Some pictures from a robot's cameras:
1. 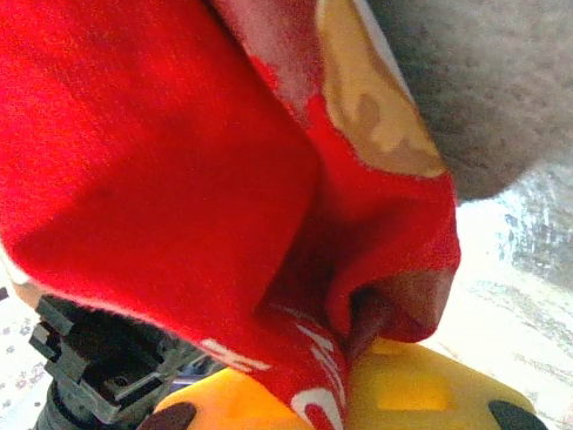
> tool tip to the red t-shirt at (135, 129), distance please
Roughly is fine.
About 0.06 m straight-line.
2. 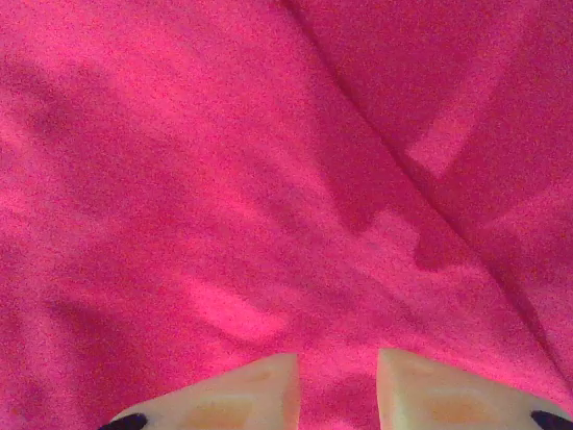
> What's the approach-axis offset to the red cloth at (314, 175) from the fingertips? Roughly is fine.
Close to 0.03 m.
